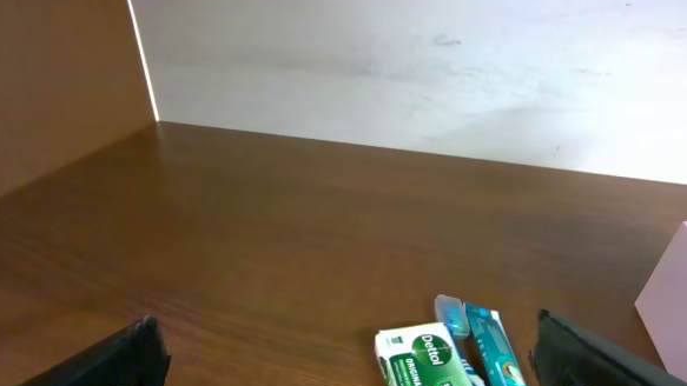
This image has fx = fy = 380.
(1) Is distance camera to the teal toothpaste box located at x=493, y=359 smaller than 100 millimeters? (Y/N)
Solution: N
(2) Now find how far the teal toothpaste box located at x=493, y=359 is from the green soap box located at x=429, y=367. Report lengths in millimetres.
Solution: Approximately 55 millimeters
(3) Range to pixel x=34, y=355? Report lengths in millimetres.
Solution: Approximately 295 millimeters
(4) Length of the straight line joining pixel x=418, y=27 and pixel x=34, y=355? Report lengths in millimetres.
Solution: Approximately 566 millimeters
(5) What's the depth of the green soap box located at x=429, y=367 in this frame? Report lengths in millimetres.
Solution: Approximately 245 millimeters
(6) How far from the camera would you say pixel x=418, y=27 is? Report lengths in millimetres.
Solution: Approximately 555 millimeters
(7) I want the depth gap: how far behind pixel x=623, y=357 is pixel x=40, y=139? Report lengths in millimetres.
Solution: Approximately 491 millimeters
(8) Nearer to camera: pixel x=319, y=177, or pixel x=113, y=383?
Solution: Pixel x=113, y=383
